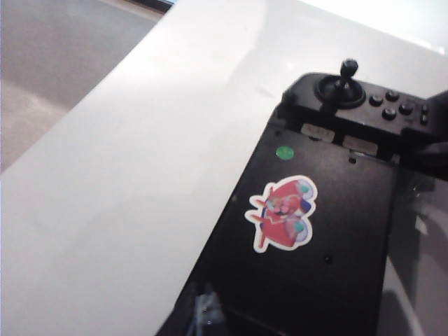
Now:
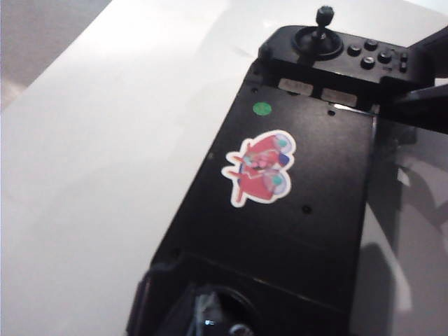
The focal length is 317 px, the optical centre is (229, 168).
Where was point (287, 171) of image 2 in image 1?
[308, 218]
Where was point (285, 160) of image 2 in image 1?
[306, 207]
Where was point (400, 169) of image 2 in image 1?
[418, 217]
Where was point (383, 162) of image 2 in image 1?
[402, 210]
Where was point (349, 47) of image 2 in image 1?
[371, 97]
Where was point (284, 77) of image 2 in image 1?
[306, 122]
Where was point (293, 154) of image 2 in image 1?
[315, 201]
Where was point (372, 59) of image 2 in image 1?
[393, 111]
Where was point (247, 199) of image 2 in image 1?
[269, 245]
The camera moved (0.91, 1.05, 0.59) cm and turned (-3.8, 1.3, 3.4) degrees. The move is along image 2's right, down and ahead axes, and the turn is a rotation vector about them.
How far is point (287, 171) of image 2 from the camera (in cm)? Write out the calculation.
Match in image 1: (308, 218)
Lens distortion: small
Corrected for the turn = (308, 218) rotated by (3.8, -1.3, -3.4) degrees = (302, 192)
Shift in y = 192 - 171 = 21 px
Pixels from centre = 192 - 168 = 24 px
Depth = (focal length × move down - pixels from centre × move ahead) / shift = (317 × 1.05 - 24 × 0.59) / 21 = (332.85 - 14.16) / 21 = 318.69 / 21 = 15.2 cm
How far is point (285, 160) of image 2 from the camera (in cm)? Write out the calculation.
Match in image 1: (306, 207)
Lens distortion: small
Corrected for the turn = (306, 207) rotated by (3.8, -1.3, -3.4) degrees = (300, 181)
Shift in y = 181 - 160 = 21 px
Pixels from centre = 181 - 168 = 13 px
Depth = (focal length × move down - pixels from centre × move ahead) / shift = (317 × 1.05 - 13 × 0.59) / 21 = (332.85 - 7.67) / 21 = 325.18 / 21 = 15.5 cm
